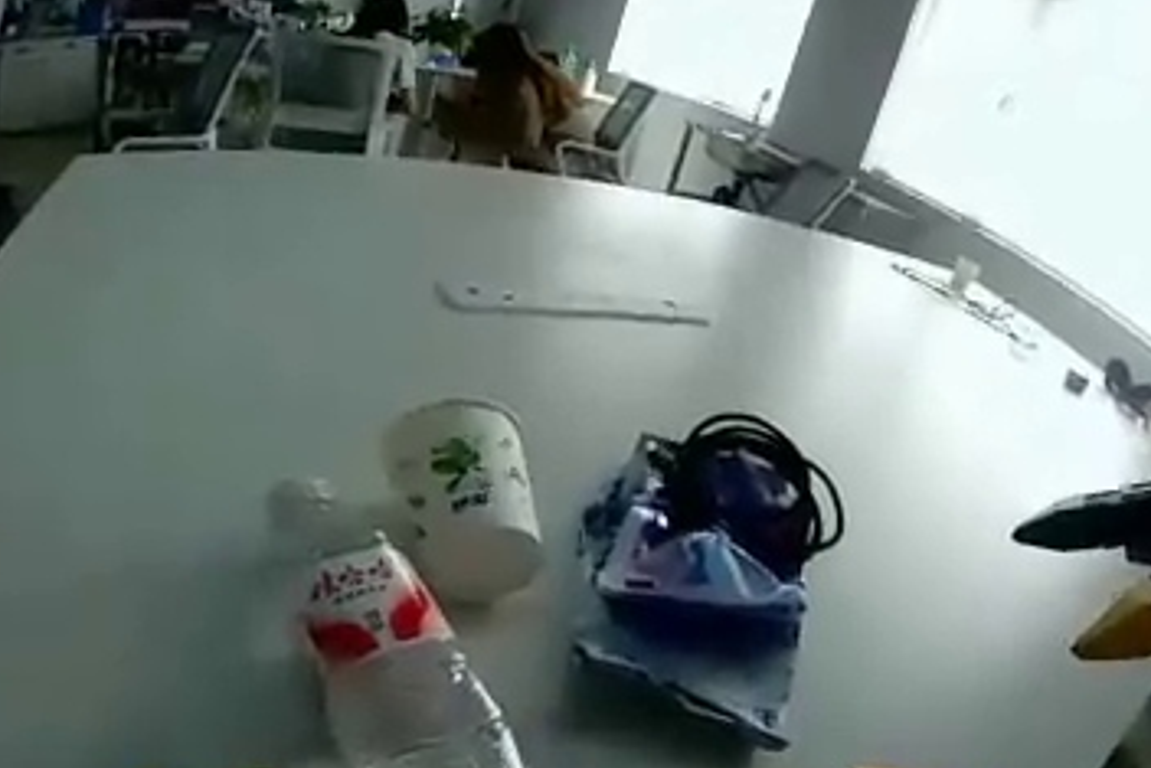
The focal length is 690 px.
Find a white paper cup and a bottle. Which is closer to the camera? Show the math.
White paper cup: pixel (452, 455), depth ≈ 30.8 cm
Bottle: pixel (416, 720), depth ≈ 20.9 cm
Depths: 20.9 < 30.8
Closer to the camera: bottle
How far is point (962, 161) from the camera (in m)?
2.299
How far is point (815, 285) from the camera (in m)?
1.004
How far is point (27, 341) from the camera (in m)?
0.383
